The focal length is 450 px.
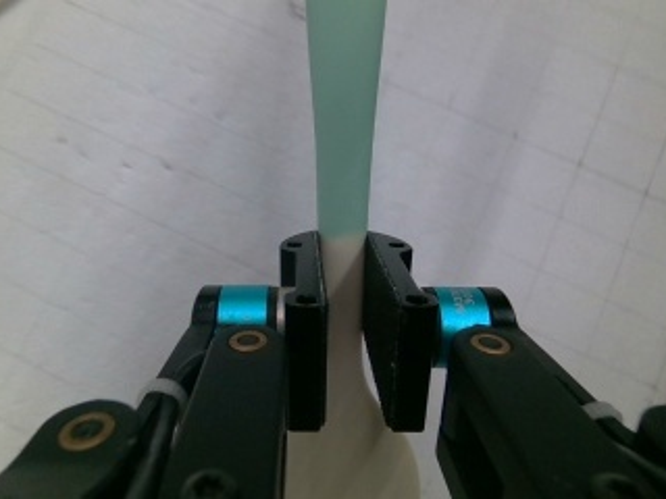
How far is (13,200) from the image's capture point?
0.147m

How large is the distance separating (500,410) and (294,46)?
0.143 meters

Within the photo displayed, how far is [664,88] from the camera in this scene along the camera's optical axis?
0.166 metres

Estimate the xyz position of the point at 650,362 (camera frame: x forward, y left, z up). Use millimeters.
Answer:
(153, -102, -36)

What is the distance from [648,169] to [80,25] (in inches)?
8.14

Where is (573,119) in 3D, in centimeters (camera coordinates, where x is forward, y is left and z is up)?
(16.3, -8.3, 4.5)

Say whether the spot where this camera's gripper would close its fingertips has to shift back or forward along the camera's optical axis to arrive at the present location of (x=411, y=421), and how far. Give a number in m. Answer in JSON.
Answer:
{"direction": "back", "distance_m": 0.033}

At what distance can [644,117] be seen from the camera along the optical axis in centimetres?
16.4

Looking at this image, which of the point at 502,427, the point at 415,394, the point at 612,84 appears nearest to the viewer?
the point at 502,427

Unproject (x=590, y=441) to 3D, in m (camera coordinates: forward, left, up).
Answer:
(0.051, -0.028, -0.021)

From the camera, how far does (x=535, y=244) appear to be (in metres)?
0.156

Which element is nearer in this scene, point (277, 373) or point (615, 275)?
point (277, 373)

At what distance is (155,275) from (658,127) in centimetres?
18.0

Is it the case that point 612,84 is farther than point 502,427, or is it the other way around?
point 612,84

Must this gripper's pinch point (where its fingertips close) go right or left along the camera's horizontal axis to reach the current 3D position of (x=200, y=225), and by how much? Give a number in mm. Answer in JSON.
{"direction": "left", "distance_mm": 45}

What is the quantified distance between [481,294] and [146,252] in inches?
4.32

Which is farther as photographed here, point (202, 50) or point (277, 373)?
point (202, 50)

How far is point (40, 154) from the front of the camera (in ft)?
0.490

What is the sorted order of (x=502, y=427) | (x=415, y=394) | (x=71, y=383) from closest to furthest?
(x=502, y=427), (x=415, y=394), (x=71, y=383)

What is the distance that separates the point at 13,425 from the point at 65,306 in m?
0.041

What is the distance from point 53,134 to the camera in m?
0.151

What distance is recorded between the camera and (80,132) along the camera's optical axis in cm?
15.1

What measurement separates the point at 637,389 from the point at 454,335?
0.114m

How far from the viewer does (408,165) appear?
157mm

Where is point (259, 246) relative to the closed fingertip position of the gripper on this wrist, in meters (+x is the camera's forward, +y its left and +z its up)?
(0.036, 0.025, 0.009)

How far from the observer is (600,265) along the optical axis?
0.512 ft

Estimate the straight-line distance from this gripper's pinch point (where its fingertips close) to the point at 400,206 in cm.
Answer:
5.1
